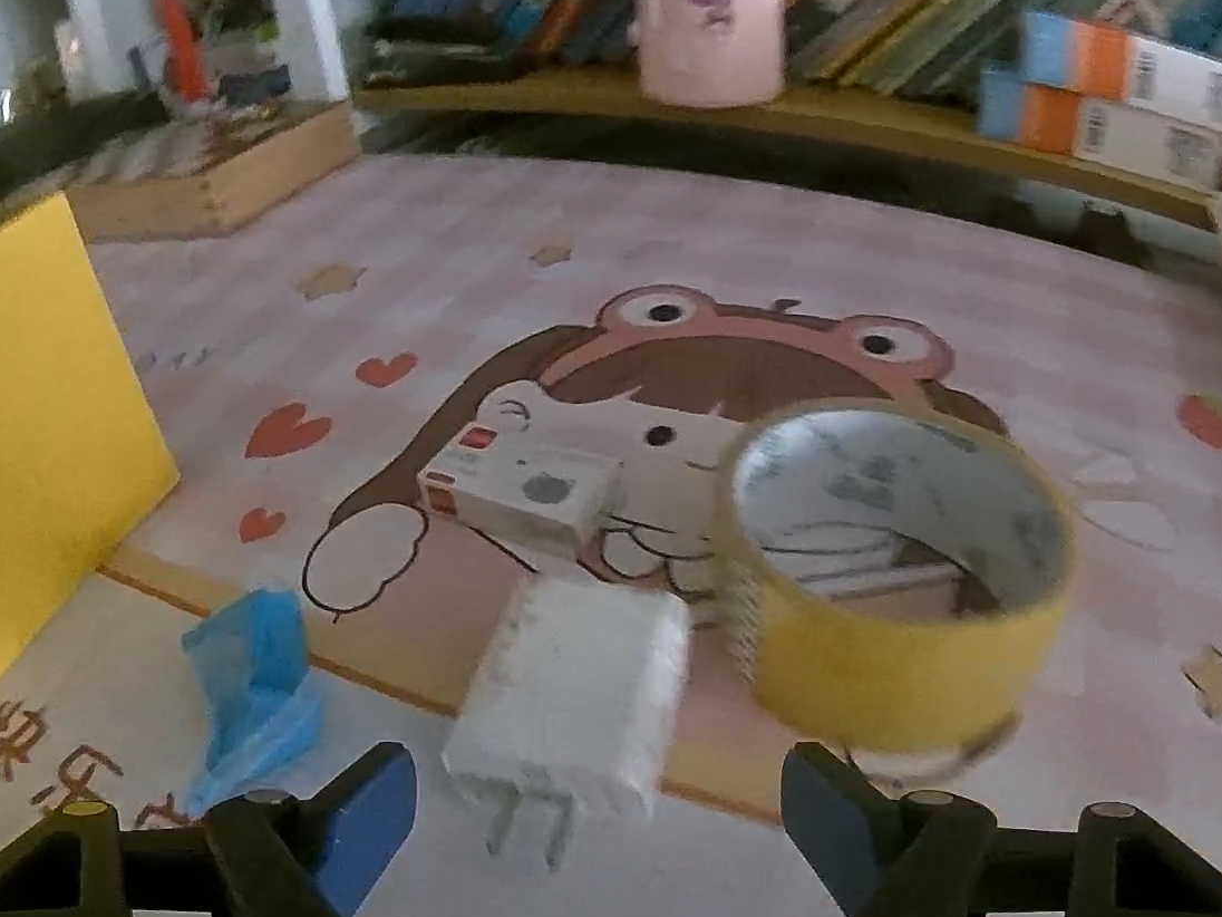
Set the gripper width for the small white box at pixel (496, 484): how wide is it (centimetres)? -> Something like 3.1 centimeters.
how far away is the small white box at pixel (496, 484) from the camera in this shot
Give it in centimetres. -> About 23.9 centimeters.
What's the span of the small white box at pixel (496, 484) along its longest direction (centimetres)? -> Roughly 5.6 centimeters at its longest.
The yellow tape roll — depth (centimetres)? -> 22.6 centimeters or so.
